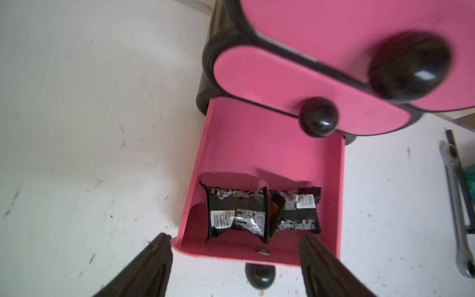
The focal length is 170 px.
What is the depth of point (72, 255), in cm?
14.2
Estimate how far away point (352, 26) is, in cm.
8.0
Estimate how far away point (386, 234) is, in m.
0.254
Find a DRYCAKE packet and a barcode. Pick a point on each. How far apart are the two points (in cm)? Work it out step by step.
DRYCAKE packet: at (238, 208), depth ~ 15.7 cm
Barcode: at (221, 217), depth ~ 15.3 cm
Gap across the image ~ 1.7 cm
Depth gap = 15.7 - 15.3 = 0.4 cm
Total distance = sqrt(gap across the image**2 + depth gap**2) = sqrt(1.7**2 + 0.4**2) = 1.7 cm
